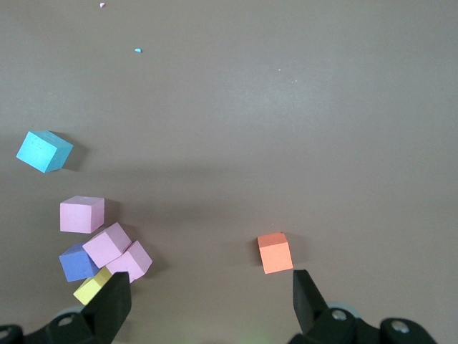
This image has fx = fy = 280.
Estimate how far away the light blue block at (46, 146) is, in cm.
57.4
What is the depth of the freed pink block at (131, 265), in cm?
59.0
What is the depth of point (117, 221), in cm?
62.2
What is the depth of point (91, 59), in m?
0.56
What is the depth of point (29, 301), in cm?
65.2
